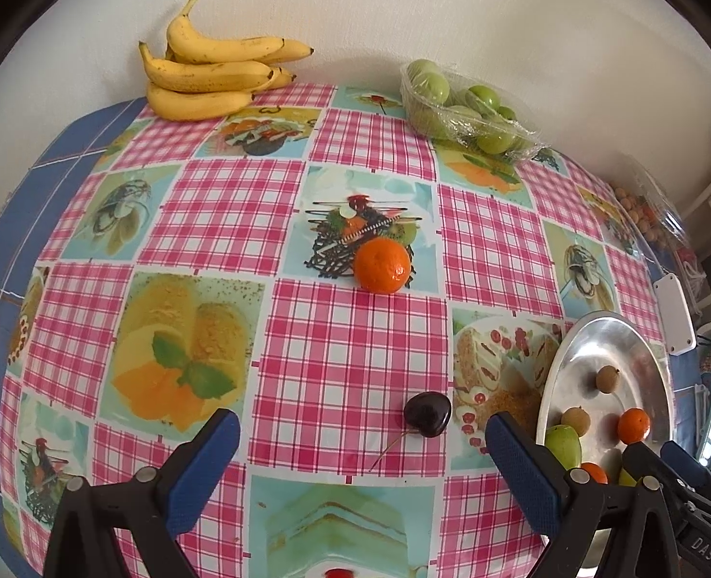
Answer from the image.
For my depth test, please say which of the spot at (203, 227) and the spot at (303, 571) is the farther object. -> the spot at (203, 227)
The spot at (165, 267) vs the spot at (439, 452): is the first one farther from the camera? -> yes
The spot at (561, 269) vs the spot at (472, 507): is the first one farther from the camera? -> yes
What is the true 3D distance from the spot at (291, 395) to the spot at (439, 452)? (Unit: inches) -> 3.9 inches
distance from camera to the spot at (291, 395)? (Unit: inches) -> 6.6 inches
